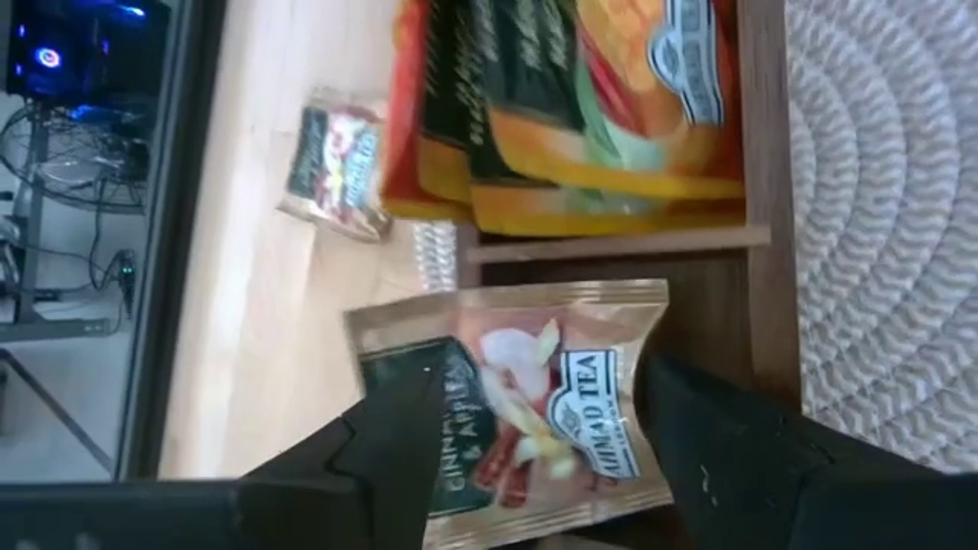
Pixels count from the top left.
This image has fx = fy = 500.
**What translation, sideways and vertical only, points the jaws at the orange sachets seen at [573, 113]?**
Move the gripper 0.7 cm to the right and 5.3 cm up.

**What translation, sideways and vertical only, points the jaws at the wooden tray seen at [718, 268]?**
Move the gripper 3.4 cm to the right and 2.4 cm up.

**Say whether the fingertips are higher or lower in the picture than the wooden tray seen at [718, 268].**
The fingertips are lower in the picture.

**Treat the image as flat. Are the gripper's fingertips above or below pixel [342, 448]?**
In the image, the gripper's fingertips are above pixel [342, 448].

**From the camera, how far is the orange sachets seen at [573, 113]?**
The orange sachets seen at [573, 113] sits about 10.3 cm away.

